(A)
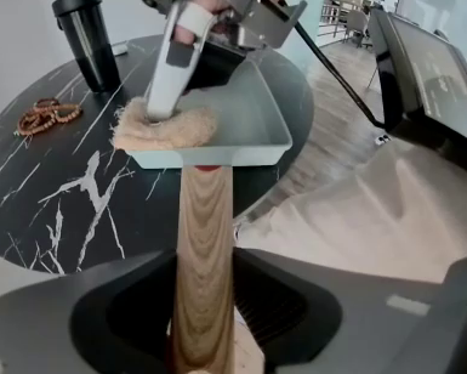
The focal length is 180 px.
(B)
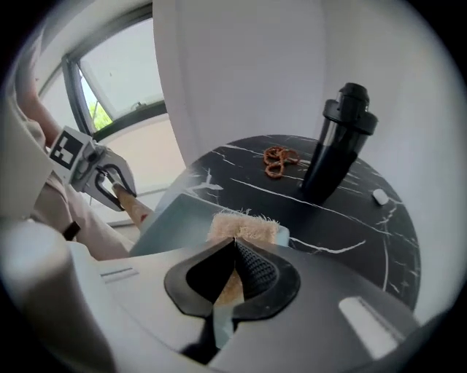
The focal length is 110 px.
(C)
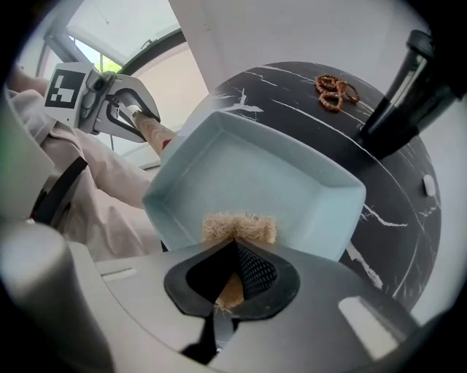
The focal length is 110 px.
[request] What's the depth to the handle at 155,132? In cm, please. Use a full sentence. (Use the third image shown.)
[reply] Seen from the camera, the handle at 155,132 lies at a depth of 13.5 cm.
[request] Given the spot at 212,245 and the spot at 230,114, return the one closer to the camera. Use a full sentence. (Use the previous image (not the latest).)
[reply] Looking at the spot at 212,245 and the spot at 230,114, what sits nearer the lens is the spot at 212,245.
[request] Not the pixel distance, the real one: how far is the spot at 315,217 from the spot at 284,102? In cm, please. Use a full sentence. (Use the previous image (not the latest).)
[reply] A string stretched from the spot at 315,217 to the spot at 284,102 would measure 73.0 cm.
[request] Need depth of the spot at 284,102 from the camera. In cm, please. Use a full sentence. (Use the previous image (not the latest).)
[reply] The spot at 284,102 is at a depth of 57.5 cm.
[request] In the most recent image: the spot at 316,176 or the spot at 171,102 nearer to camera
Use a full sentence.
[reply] Between the spot at 316,176 and the spot at 171,102, the one closer to the camera is the spot at 316,176.
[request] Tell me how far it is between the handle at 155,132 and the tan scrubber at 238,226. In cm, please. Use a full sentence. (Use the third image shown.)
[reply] Taking depth into account, the handle at 155,132 and the tan scrubber at 238,226 are 17.5 cm apart.
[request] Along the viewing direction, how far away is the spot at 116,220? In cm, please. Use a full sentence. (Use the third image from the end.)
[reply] Looking through the camera, the spot at 116,220 is about 15.0 cm away.
